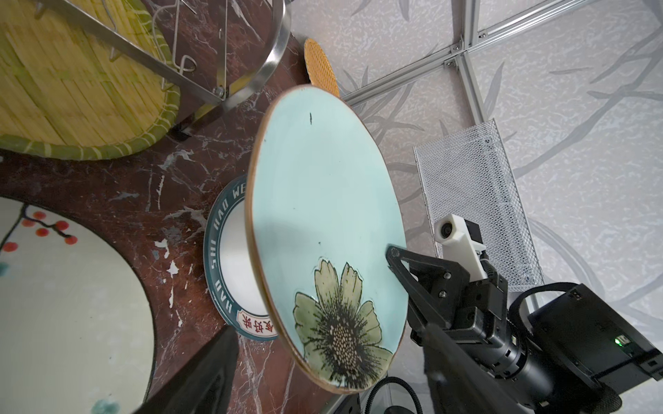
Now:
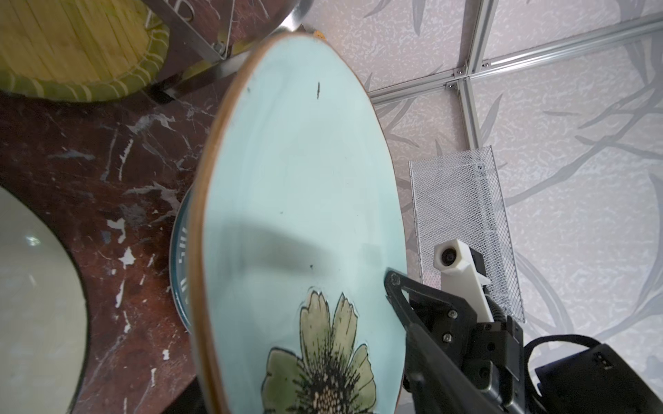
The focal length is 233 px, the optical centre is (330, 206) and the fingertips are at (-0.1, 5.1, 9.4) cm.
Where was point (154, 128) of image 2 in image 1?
[178, 163]
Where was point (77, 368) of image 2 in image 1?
[150, 353]
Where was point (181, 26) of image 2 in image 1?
[187, 85]
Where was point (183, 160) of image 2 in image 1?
[204, 184]
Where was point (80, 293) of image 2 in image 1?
[145, 298]
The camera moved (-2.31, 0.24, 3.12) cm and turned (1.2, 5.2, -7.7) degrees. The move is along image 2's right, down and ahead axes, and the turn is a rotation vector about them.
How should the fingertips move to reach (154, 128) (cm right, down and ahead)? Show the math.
In image 1: (178, 163)
Lens distortion: small, but non-square pixels can throw off triangulation
Estimated depth ~ 19.9 cm
Right of the camera ~ -15.1 cm
Down from the camera ~ -6.2 cm
Offset = (right, down, depth) - fingertips = (-15.1, -6.2, 19.9) - (-0.1, 5.1, 9.4) = (-15.0, -11.3, 10.5) cm
If I closed now, would that point be between the fingertips? no
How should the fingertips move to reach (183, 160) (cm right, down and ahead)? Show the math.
In image 1: (204, 184)
Lens distortion: small
Corrected for the turn = (204, 184) rotated by (-1.2, -5.2, 7.7) degrees = (180, 169)
Parallax in y = 169 - 160 = 9 px, too small to triangulate
Estimated depth ~ 22.2 cm
Right of the camera ~ -14.0 cm
Down from the camera ~ -4.1 cm
Offset = (right, down, depth) - fingertips = (-14.0, -4.1, 22.2) - (-0.1, 5.1, 9.4) = (-13.9, -9.2, 12.8) cm
If I closed now, would that point be between the fingertips? no
